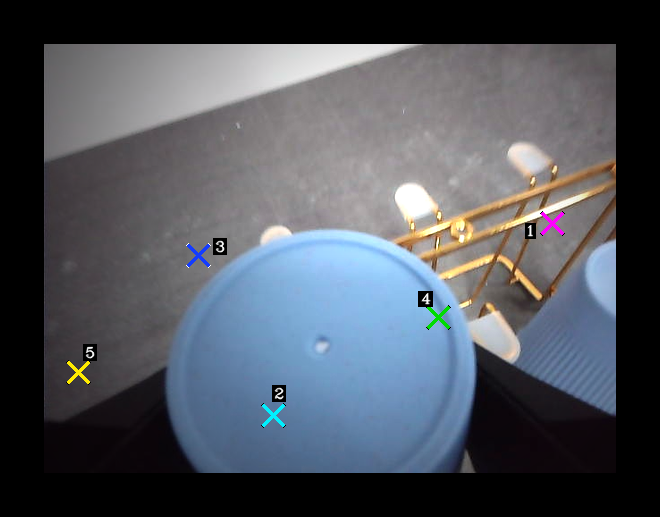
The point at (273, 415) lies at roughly 7 cm from the camera.
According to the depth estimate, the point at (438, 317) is 8 cm from the camera.
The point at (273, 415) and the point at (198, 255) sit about 38 cm from each other.
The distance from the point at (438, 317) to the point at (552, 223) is 39 cm.
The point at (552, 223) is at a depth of 41 cm.
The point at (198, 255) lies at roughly 42 cm from the camera.
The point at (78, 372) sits 36 cm from the camera.
